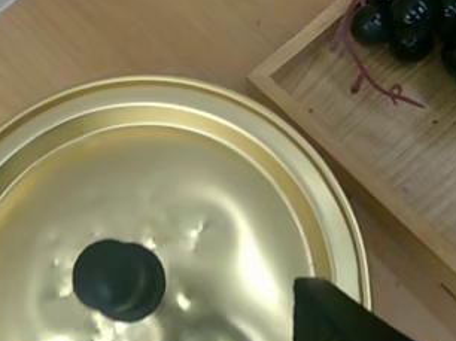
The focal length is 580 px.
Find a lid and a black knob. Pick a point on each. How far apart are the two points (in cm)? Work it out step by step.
Lid: pixel (116, 328), depth: about 20.2 cm
Black knob: pixel (116, 276), depth: about 18.4 cm
Gap in the image plane: about 2.2 cm
Depth gap = 20.2 - 18.4 = 1.8 cm
Straight-line distance = sqrt(gap in the image plane^2 + depth gap^2) = sqrt(2.2^2 + 1.8^2) = 2.8 cm
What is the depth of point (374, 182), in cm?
26.0
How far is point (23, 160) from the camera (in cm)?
23.5
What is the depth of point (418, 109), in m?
0.285
